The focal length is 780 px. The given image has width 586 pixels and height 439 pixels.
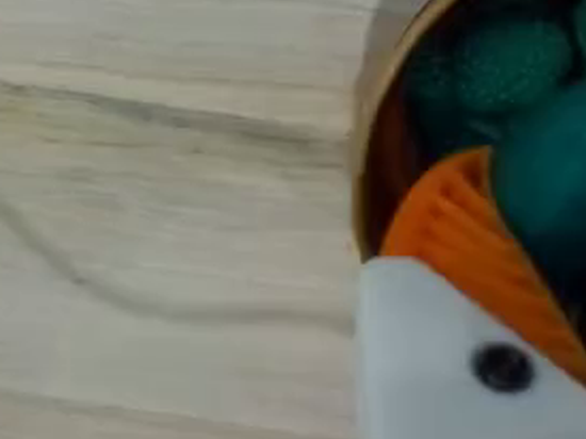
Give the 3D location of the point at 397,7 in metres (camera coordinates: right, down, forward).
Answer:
(0.040, -0.080, 0.289)

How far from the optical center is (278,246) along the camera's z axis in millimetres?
310

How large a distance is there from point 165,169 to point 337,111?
0.072 m

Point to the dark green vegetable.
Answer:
(567, 163)

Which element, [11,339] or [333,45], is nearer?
[333,45]

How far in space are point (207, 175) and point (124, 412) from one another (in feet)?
0.348

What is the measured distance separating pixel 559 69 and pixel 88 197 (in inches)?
7.39

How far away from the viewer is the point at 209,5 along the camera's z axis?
0.297 m

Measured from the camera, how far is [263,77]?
30.0 centimetres

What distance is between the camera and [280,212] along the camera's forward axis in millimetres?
308

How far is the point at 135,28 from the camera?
301mm

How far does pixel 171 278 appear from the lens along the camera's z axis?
0.317m

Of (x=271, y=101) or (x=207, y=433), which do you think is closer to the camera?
(x=271, y=101)

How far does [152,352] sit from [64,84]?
0.113 m

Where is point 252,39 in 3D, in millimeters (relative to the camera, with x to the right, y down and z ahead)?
(-15, -69, 297)

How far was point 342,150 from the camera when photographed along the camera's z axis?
30.1 centimetres

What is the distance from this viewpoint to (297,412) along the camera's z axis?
1.057 feet
